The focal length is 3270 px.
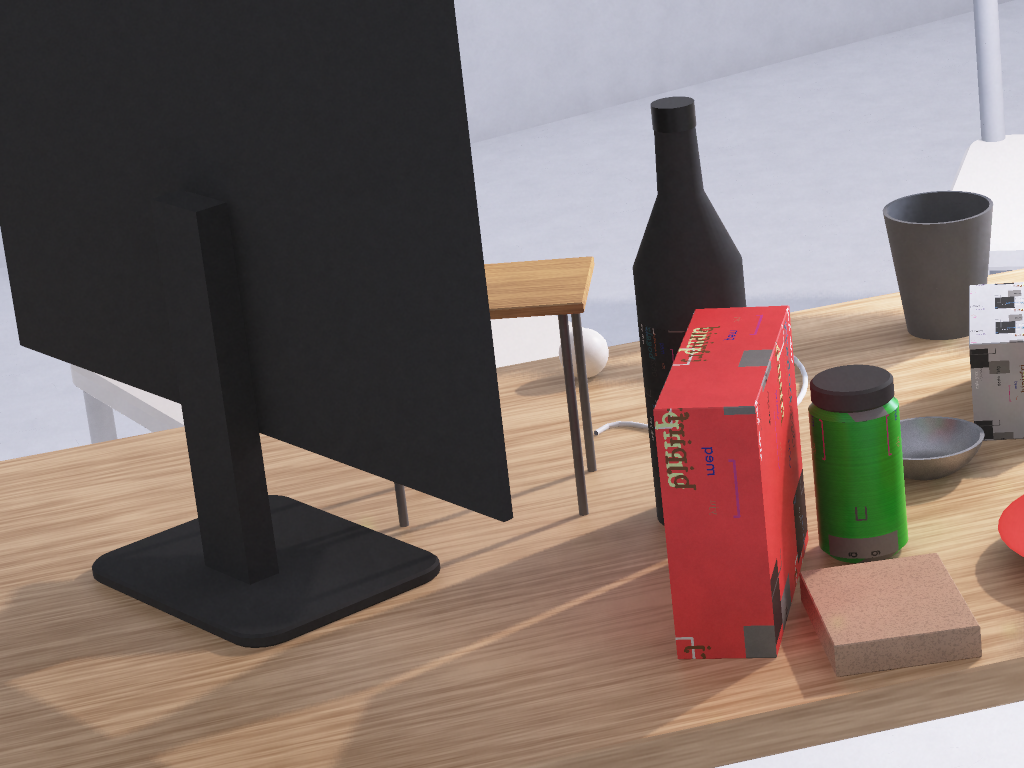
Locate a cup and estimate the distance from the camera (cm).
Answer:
(939, 258), 257.5 cm

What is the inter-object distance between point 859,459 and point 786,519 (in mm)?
70

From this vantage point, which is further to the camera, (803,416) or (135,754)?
(803,416)

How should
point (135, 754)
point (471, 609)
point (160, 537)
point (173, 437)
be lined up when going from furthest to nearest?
point (173, 437) → point (160, 537) → point (471, 609) → point (135, 754)

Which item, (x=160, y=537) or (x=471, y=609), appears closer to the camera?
(x=471, y=609)

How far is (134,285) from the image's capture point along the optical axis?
7.602 ft

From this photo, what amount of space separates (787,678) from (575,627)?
0.561 ft

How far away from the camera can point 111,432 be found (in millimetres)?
3462

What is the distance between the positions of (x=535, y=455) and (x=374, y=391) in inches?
14.51

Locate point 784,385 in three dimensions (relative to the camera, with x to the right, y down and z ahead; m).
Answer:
(0.180, 0.001, 2.160)

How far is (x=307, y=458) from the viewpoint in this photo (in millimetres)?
2510

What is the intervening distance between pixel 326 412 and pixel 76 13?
34.3 centimetres

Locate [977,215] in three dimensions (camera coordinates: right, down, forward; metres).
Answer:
(0.365, -0.132, 2.570)

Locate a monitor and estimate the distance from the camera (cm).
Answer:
(260,274), 218.1 cm

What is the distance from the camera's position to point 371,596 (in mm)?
2224

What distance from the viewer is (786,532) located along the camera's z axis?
7.038 ft

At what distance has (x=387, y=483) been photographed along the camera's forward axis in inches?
96.14

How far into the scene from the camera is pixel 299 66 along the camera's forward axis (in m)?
2.07

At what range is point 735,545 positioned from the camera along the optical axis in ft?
6.75
